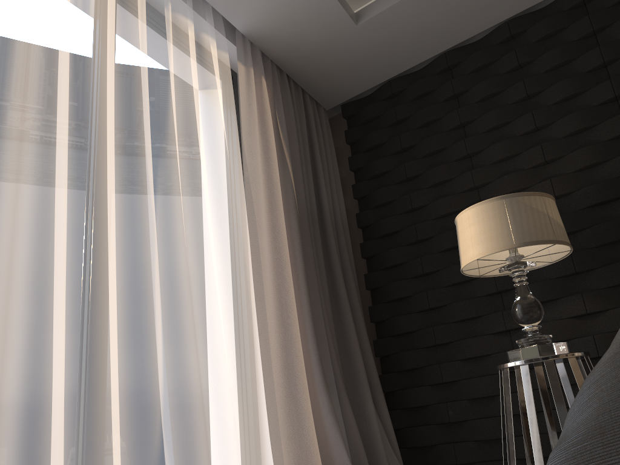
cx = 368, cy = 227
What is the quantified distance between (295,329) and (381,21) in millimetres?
1716

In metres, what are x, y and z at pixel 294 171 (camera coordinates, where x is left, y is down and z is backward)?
(0.41, -0.31, -2.98)

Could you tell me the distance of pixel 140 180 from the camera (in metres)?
1.91

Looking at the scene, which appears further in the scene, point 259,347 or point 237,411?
point 259,347

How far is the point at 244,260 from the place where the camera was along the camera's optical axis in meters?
2.42

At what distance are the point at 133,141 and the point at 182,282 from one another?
0.55 meters

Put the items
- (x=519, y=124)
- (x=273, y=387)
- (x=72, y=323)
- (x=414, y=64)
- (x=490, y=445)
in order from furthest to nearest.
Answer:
(x=414, y=64)
(x=519, y=124)
(x=490, y=445)
(x=273, y=387)
(x=72, y=323)

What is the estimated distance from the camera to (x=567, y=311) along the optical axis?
2551 mm

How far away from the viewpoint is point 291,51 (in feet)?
10.0

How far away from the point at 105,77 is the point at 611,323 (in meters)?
2.32

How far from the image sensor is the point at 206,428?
6.38 feet

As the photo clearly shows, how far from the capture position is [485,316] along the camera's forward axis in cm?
277

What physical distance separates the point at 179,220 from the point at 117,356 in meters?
0.61

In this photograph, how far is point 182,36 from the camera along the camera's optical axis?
7.93 feet

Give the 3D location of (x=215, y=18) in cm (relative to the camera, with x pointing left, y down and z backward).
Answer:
(79, -108, -274)

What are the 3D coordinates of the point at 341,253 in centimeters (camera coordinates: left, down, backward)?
(16, 16, -323)

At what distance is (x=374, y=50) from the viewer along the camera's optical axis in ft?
10.3

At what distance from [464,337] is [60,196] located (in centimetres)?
201

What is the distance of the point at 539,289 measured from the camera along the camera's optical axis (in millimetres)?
2627

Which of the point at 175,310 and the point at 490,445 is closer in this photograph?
the point at 175,310

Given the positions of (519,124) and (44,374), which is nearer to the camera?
(44,374)

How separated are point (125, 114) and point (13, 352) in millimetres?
960

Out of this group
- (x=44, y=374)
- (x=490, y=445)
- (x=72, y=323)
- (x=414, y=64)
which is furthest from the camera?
(x=414, y=64)
